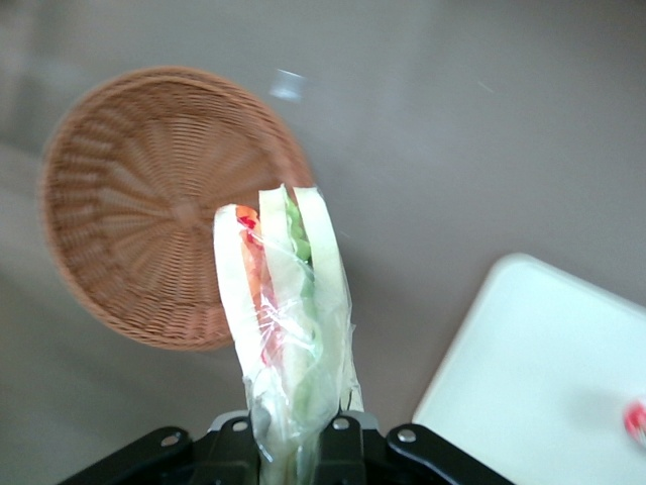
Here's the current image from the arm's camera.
[request] How far from the camera would you say the sandwich located at (288,312) is? Reply in plain English.
[reply] From the lens, the sandwich located at (288,312) is about 5.6 inches away.
[request] How far from the camera would you say the round reddish-brown wicker basket located at (151,202) is? Reply in plain English.
[reply] From the lens, the round reddish-brown wicker basket located at (151,202) is about 17.7 inches away.
[request] How far from the camera would you say the surface at (373,77) is? Reply in plain English.
[reply] From the lens, the surface at (373,77) is about 16.8 inches away.
[request] How far from the camera would you say the surface at (349,418) is? Reply in plain English.
[reply] From the lens, the surface at (349,418) is about 4.6 inches away.
[request] How far from the camera would you say the surface at (250,385) is? Reply in plain English.
[reply] From the lens, the surface at (250,385) is about 5.2 inches away.
[request] How far from the camera would you say the surface at (428,470) is? Reply in plain English.
[reply] From the lens, the surface at (428,470) is about 3.7 inches away.
